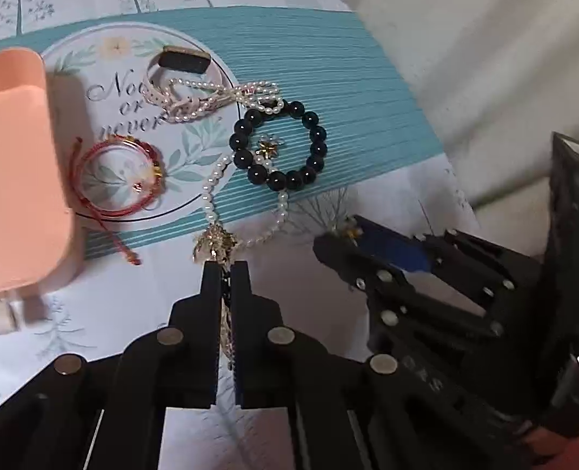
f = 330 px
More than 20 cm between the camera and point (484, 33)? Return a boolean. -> true
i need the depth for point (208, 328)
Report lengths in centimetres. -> roughly 9.2 cm
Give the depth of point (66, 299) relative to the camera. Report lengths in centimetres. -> roughly 18.1 cm
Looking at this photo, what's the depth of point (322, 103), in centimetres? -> roughly 31.4 cm
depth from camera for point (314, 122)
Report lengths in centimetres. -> roughly 29.0 cm
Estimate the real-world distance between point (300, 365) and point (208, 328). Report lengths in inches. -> roughly 1.2 in
